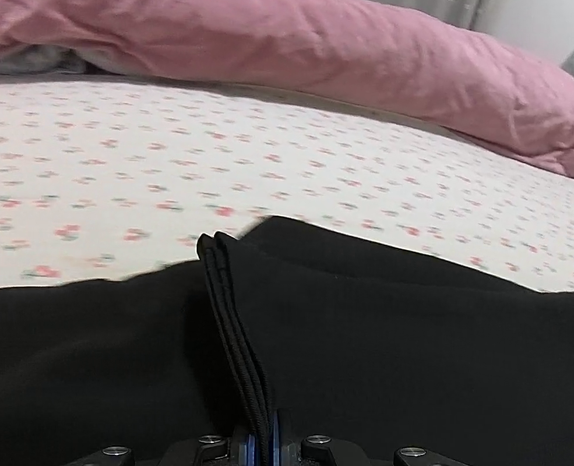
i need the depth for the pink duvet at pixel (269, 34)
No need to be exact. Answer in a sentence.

The image puts the pink duvet at pixel (269, 34) at a depth of 544 mm.

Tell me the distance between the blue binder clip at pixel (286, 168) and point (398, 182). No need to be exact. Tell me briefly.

This photo doesn't show any blue binder clip.

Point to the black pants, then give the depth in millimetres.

(415, 331), 198 mm

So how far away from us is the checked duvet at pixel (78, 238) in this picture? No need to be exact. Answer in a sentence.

I can't tell, because I don't see any checked duvet.

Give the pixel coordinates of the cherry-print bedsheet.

(48, 174)

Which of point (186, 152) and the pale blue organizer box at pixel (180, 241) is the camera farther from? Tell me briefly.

This photo doesn't show any pale blue organizer box.

